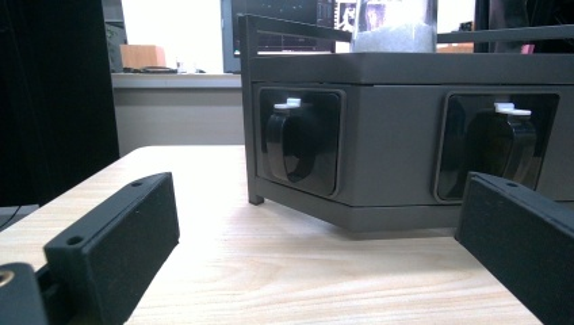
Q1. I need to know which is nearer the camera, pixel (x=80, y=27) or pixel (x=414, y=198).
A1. pixel (x=414, y=198)

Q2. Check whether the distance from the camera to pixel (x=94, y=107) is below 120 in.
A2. yes

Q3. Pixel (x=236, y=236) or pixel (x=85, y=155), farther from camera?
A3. pixel (x=85, y=155)

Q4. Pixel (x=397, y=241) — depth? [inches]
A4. 9.7

